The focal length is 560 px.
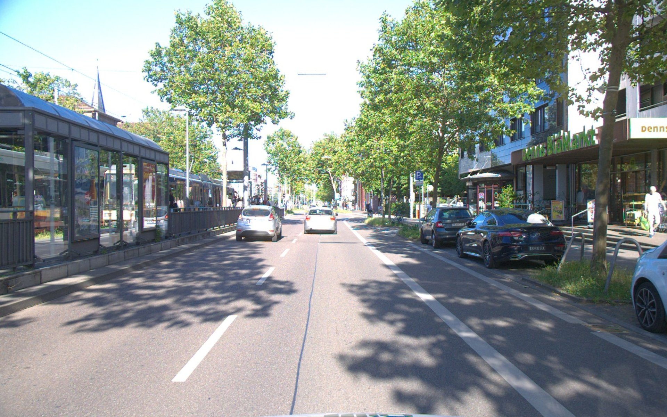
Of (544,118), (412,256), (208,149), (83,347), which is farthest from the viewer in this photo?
(208,149)

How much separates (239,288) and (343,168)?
129 ft

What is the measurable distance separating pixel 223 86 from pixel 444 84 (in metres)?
13.1

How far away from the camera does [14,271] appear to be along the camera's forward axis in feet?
29.2

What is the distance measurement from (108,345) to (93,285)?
4.63 meters

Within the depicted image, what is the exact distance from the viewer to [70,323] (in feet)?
23.6

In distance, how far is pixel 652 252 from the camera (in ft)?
24.3

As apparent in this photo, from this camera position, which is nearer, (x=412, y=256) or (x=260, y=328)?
(x=260, y=328)

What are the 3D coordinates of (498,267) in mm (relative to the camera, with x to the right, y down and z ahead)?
(4038, 1504, 14179)

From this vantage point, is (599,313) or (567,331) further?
(599,313)

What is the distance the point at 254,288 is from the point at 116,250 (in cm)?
480

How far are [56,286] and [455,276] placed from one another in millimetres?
7997

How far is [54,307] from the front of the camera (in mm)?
8163

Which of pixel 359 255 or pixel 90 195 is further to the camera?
pixel 359 255

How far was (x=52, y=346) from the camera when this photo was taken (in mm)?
5961

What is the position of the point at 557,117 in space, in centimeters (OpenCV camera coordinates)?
(1277, -489, 3277)

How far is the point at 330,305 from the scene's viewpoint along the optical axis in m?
8.85

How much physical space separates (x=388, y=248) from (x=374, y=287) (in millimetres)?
9679

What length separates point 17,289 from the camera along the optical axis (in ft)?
28.3

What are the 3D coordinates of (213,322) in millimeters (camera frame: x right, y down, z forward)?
(-1652, 1470, 7389)

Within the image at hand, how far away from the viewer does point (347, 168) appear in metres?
48.7

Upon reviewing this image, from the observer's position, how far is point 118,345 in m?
6.14

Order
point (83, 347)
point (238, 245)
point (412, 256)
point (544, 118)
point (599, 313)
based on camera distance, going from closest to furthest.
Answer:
1. point (83, 347)
2. point (599, 313)
3. point (412, 256)
4. point (238, 245)
5. point (544, 118)
